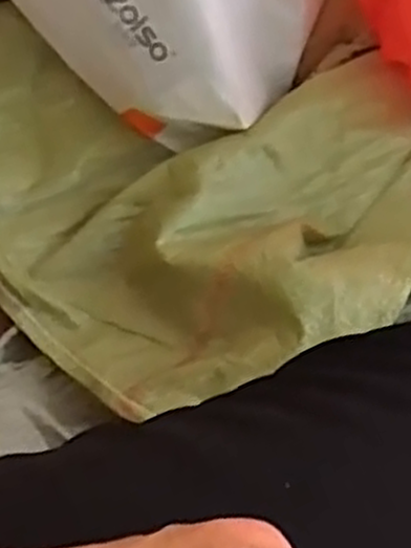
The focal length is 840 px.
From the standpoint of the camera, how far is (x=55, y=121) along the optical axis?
2.796ft

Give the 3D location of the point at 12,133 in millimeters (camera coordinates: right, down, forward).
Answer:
(-186, -136, 843)

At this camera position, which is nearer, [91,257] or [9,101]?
[91,257]

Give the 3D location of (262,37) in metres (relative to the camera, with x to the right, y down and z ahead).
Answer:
(0.055, -0.223, 0.798)

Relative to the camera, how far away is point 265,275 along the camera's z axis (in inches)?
27.15

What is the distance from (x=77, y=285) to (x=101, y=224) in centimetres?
6.1

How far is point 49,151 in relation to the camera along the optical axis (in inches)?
33.04

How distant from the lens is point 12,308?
75.3 cm

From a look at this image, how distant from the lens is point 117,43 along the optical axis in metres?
0.764

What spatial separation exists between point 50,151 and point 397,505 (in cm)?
62.2

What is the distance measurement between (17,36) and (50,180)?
17.1 centimetres

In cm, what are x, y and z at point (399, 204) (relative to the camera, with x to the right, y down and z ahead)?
(18.6, -6.6, 79.2)

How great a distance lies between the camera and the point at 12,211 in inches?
31.50

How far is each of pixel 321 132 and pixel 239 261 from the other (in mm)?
175

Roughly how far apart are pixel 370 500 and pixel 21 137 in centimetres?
63.4

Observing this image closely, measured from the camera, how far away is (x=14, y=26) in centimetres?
89.3

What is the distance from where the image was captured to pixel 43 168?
2.736 ft

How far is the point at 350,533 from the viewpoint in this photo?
11.53 inches

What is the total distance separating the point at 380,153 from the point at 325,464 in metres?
0.544
